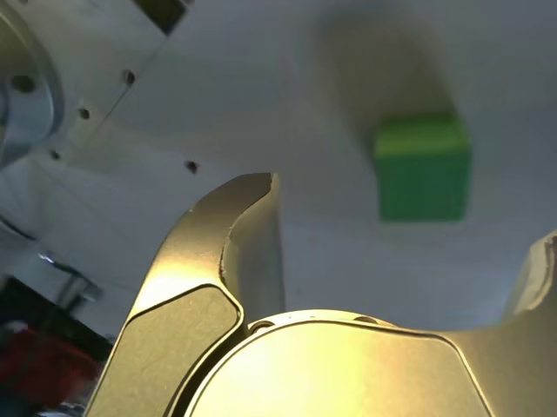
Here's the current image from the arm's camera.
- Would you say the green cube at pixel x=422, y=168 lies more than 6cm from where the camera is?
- Yep.
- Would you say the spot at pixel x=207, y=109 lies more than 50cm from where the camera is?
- Nope.
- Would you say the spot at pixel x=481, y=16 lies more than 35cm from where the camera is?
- Nope.
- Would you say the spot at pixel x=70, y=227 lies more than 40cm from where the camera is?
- Nope.
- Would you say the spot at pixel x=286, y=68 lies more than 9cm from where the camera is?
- Yep.
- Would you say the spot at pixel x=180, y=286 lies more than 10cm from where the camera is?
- Nope.
